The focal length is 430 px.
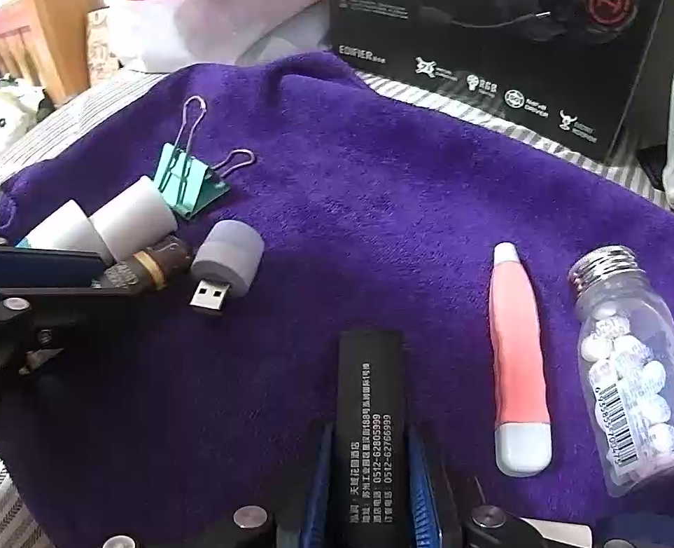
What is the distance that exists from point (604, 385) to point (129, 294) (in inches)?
6.20

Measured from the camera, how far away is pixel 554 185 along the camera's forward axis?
15.6 centimetres

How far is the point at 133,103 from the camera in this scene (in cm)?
22.0

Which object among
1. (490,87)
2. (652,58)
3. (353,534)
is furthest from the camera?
(490,87)

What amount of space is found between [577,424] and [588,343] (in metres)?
0.027

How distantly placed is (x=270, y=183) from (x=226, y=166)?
0.030 meters

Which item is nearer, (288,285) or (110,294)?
(110,294)

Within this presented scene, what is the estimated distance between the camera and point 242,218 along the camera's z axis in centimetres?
18.7

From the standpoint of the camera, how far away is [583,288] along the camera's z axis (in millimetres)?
130

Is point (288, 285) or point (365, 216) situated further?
point (365, 216)

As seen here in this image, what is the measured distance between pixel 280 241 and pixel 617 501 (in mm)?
157

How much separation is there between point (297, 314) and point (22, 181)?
0.168 meters

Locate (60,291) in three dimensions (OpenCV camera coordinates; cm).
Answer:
(-8.6, 0.3, 11.4)

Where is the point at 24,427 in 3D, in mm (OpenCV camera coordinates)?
(-122, 53, 126)

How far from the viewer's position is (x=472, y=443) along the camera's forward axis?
118 mm

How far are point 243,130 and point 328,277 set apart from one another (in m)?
0.109

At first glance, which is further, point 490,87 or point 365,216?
point 490,87

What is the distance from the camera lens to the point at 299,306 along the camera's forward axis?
155mm

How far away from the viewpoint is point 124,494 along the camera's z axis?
0.370 feet

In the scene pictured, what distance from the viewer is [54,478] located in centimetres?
11.4

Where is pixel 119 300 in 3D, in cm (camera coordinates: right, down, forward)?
(-7.3, 0.7, 13.2)

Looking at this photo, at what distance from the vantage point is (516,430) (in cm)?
10.9

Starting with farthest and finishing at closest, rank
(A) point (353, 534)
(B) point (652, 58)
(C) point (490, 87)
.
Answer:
(C) point (490, 87)
(B) point (652, 58)
(A) point (353, 534)
